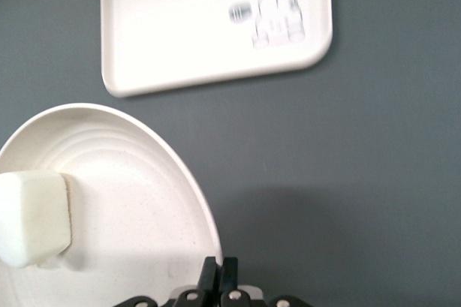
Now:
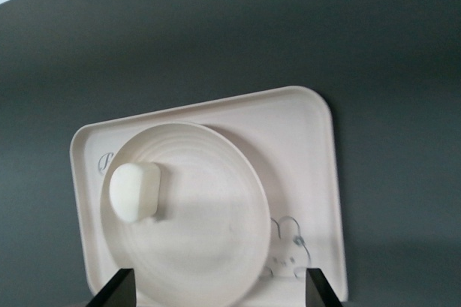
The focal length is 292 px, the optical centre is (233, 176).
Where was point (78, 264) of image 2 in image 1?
[92, 70]
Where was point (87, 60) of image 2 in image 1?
out of view
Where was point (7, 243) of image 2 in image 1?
[29, 65]
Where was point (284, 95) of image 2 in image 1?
out of view
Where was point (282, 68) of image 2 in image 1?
out of view
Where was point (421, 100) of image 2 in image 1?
out of view
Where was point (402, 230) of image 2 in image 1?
out of view
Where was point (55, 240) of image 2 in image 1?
[73, 52]
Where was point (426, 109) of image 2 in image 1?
out of view
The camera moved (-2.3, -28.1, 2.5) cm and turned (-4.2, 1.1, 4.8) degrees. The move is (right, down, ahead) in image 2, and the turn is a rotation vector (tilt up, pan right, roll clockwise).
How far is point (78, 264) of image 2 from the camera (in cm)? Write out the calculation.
Same point in image 1: (92, 70)
Lens distortion: small
Without the rotation = (92, 70) rotated by (4.2, -1.1, -4.8) degrees = (71, 57)
Parallax in y = 57 - 264 = -207 px
Pixels from centre = 57 - 176 = -119 px
Depth = (focal length × move down - pixels from centre × move ahead) / parallax = (292 × (-28.1) - (-119) × 2.5) / (-207) = (-8205.2 - (-297.5)) / (-207) = -7907.7 / (-207) = 38.2 cm
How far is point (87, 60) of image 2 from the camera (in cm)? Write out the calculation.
Same point in image 1: out of view, so can't triangulate
Depth ≈ 34.6 cm
